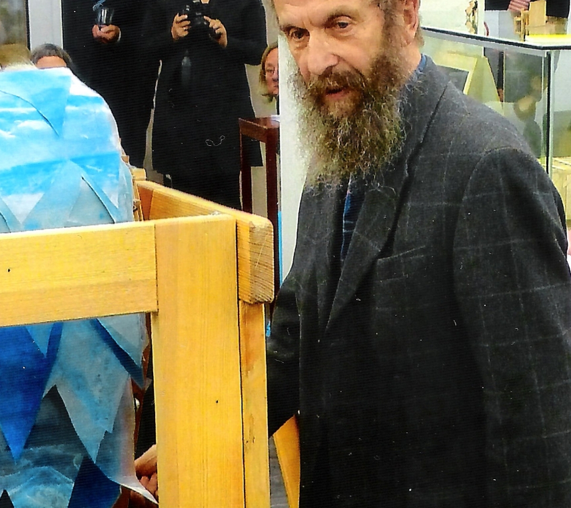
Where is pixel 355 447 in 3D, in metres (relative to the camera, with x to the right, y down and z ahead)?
(0.09, 0.24, 1.79)

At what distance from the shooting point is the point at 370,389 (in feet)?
5.77

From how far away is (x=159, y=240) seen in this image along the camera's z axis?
3.95 ft

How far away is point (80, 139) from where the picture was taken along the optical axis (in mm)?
1254

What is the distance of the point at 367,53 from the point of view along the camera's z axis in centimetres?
175

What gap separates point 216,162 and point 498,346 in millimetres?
4633

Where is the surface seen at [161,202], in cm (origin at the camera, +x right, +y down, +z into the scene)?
(-13, -5, 148)

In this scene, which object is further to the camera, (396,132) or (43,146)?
(396,132)

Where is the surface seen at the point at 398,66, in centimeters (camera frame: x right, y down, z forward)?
(14, -23, 177)

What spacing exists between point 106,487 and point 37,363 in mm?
133

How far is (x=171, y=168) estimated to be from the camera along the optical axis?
247 inches

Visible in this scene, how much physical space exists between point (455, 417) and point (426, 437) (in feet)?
0.14

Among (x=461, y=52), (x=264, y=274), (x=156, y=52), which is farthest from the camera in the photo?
(x=156, y=52)

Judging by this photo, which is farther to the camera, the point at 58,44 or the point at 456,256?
the point at 58,44

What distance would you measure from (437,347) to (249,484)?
1.67ft

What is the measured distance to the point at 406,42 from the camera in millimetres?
1791

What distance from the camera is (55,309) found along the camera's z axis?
3.82ft

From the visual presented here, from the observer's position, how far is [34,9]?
6.51 metres

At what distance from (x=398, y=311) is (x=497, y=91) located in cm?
190

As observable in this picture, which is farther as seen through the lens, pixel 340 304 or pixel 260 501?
pixel 340 304

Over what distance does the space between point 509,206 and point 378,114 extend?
20 cm

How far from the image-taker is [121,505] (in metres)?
1.39

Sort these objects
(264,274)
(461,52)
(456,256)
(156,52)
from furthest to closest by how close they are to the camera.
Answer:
(156,52), (461,52), (456,256), (264,274)
